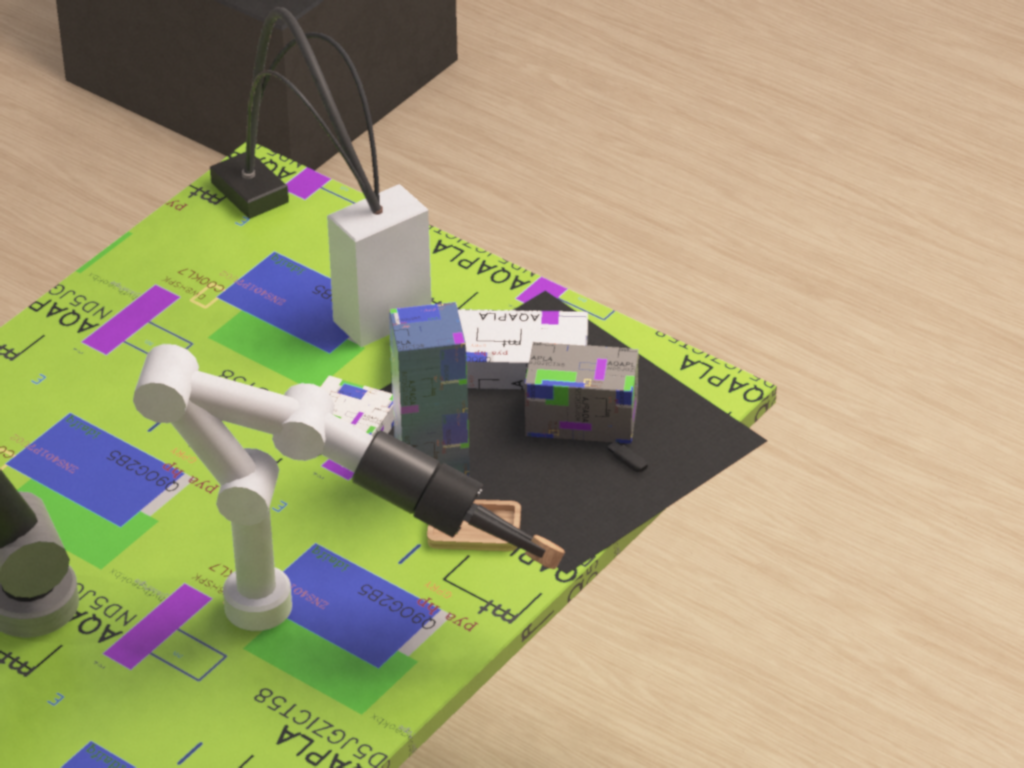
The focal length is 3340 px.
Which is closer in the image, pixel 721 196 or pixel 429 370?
pixel 429 370

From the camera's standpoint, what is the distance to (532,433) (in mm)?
3678

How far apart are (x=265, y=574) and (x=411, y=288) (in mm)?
495

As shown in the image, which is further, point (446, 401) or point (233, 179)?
point (233, 179)

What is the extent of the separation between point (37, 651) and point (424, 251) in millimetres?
665

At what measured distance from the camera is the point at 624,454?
364.3cm

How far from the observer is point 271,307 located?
12.650ft

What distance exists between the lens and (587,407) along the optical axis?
3643 mm

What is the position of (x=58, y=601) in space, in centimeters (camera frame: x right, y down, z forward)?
(-46.8, 22.5, 344.8)

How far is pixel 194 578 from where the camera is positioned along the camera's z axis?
352.1 centimetres

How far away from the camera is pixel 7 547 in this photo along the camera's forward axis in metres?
3.386

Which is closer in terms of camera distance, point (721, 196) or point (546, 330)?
point (546, 330)

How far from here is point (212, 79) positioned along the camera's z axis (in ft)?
16.566

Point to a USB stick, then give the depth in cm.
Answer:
[628,457], 363.9 cm

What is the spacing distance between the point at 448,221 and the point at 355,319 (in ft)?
4.092

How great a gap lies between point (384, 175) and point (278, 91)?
23.4 centimetres

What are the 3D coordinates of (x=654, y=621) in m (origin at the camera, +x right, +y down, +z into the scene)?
(0.187, 0.311, 4.373)

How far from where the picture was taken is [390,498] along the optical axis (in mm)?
3358

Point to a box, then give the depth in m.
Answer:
(431,382), 3.516 m
